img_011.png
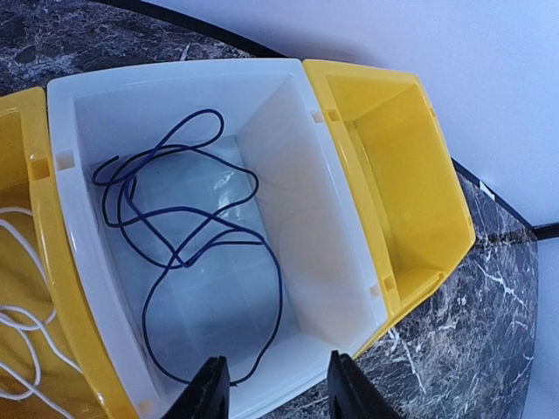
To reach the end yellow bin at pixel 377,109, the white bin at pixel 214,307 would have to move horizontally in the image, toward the right.
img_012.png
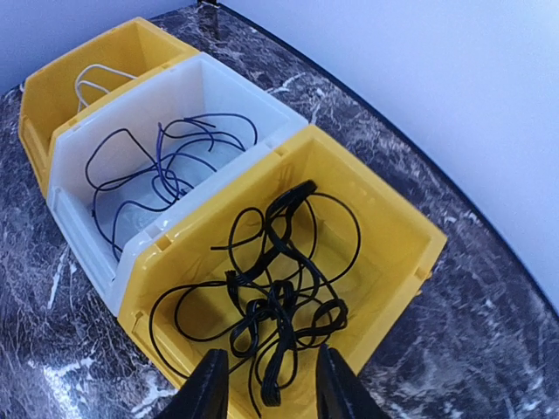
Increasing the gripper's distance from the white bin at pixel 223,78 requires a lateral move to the right.
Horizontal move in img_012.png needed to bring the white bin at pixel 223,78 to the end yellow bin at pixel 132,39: left.
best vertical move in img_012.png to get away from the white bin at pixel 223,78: down
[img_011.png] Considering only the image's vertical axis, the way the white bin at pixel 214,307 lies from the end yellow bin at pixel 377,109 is down.
